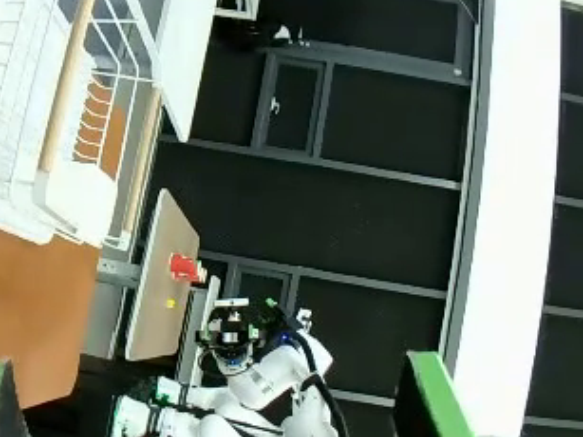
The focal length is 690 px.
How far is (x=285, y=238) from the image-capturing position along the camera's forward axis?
17.610ft

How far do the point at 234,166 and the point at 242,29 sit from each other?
1134mm

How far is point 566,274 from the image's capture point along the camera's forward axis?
5433 mm

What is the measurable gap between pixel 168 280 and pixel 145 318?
0.314 metres

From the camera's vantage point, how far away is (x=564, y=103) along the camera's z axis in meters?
5.647

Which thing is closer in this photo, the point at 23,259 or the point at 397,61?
the point at 23,259

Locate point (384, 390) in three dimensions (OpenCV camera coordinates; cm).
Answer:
(74.0, 133.1, 523.5)

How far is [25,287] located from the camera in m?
0.981

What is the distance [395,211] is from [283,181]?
0.919 m

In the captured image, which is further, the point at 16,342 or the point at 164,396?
the point at 164,396

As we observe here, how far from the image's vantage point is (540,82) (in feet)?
18.106

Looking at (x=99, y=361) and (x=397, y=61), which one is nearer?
(x=99, y=361)

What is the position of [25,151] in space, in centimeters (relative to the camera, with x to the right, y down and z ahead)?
(-35.8, -9.0, 88.0)

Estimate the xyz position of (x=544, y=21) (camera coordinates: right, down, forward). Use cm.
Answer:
(225.0, -167.5, 561.8)

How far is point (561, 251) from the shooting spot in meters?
5.456

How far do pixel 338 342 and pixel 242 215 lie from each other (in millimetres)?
1246

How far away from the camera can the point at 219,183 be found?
5.419 metres

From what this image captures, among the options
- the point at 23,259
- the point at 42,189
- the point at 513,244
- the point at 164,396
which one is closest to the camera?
the point at 42,189

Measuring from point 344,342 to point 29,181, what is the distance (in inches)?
179.21

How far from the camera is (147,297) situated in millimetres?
2322

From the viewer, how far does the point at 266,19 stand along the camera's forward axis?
5.577m

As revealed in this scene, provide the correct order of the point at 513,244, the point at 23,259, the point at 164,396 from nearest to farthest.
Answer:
the point at 23,259 < the point at 164,396 < the point at 513,244

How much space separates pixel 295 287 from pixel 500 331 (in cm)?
165.4
